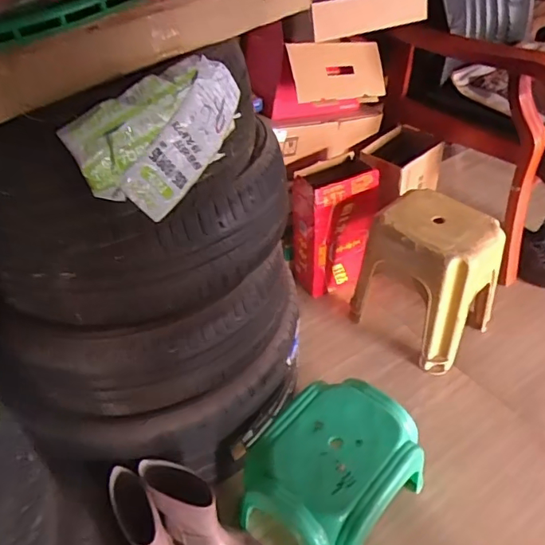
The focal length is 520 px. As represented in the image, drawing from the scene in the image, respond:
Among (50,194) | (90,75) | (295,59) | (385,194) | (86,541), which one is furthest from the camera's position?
(385,194)

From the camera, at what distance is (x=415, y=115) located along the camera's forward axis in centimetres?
162.9

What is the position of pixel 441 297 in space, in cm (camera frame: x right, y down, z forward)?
(41.0, 6.1, 127.4)

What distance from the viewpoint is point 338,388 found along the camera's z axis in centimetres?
112.2

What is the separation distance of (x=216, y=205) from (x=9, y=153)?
11.31 inches

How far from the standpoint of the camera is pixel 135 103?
0.649 meters

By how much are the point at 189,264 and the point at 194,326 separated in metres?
0.121

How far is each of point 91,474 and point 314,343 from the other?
0.688 meters

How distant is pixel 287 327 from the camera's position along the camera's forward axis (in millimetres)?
1143

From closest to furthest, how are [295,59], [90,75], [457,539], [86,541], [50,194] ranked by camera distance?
1. [50,194]
2. [90,75]
3. [86,541]
4. [457,539]
5. [295,59]

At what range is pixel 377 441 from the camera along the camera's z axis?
3.429ft

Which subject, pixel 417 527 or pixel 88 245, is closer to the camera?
pixel 88 245

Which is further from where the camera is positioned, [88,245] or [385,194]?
[385,194]

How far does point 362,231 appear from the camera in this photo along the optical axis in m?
1.546

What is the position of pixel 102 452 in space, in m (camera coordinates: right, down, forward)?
(-0.323, 0.343, 0.994)

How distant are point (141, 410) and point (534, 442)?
3.137 ft

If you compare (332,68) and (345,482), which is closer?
(345,482)

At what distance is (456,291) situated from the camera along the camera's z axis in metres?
1.255

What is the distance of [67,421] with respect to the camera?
0.954 meters

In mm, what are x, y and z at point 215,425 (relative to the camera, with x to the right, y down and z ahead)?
(-116, 312, 1064)

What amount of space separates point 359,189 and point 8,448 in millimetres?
1032

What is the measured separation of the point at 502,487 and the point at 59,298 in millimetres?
1045

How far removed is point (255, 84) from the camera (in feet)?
4.424
